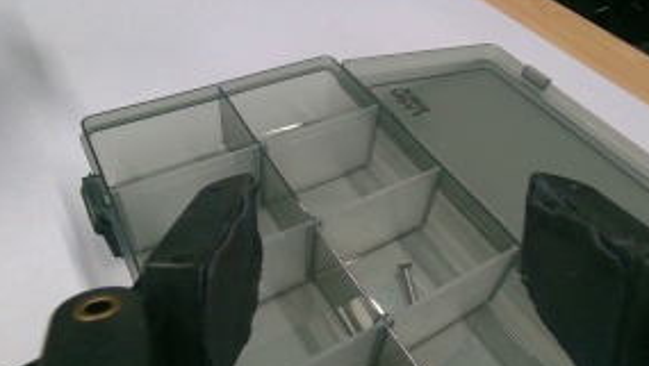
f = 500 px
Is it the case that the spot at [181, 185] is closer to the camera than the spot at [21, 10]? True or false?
True

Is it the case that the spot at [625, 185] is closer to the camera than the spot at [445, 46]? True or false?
True

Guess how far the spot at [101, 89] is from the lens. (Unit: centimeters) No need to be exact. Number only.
31

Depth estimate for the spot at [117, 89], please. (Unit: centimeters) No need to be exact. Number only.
31

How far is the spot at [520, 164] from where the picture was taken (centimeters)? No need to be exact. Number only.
28

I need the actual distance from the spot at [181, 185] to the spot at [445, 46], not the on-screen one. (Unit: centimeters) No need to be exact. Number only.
24

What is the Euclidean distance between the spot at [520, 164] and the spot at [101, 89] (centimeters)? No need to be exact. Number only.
25

